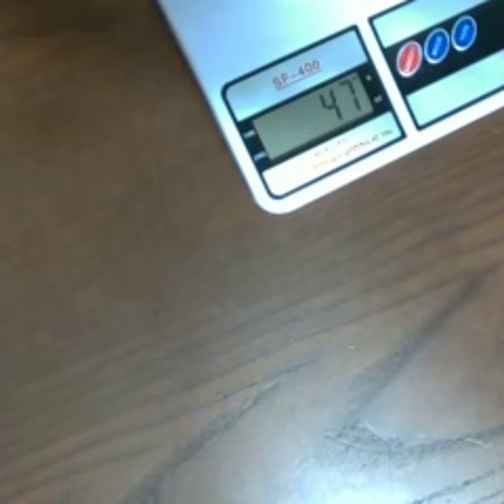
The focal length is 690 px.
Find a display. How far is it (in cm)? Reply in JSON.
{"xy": [326, 108], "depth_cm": 30.3}
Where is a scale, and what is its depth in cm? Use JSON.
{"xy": [355, 30], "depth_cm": 30.4}
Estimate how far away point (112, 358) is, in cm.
30.3
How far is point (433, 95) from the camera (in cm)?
31.1
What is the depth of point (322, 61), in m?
0.301
